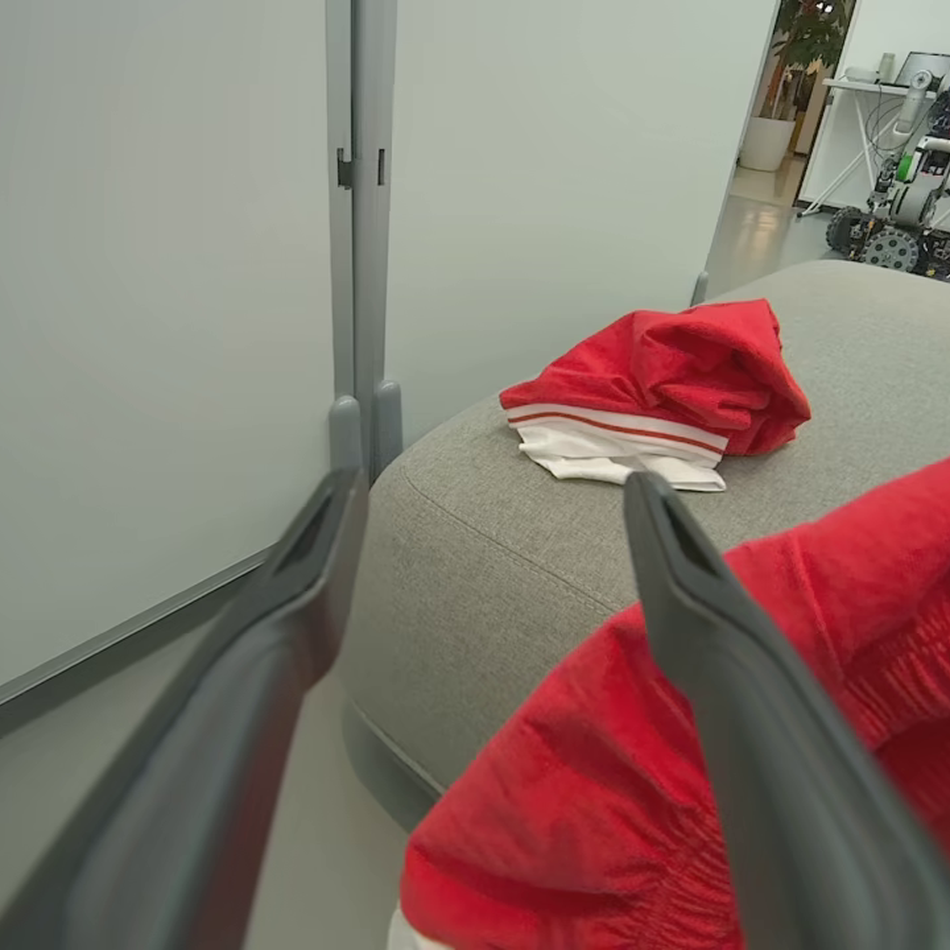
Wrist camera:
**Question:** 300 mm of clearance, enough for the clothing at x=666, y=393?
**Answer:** yes

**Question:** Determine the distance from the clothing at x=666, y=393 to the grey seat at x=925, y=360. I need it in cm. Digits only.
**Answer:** 41.8

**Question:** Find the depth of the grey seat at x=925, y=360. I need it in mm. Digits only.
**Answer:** 640

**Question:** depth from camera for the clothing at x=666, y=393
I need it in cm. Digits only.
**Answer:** 39.4

